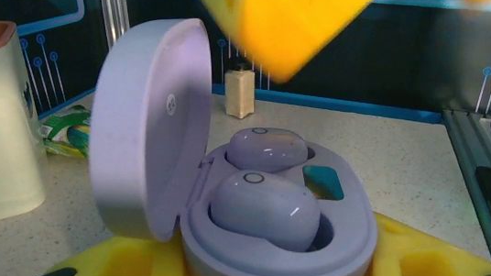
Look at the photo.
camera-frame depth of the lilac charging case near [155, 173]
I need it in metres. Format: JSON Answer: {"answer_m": 0.064}
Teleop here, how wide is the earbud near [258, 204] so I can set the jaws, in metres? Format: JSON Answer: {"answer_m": 0.011}
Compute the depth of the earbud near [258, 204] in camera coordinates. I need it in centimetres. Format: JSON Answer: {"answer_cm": 6.1}
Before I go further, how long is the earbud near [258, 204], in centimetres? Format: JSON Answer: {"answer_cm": 1.9}
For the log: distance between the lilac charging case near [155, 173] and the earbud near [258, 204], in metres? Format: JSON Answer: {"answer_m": 0.020}
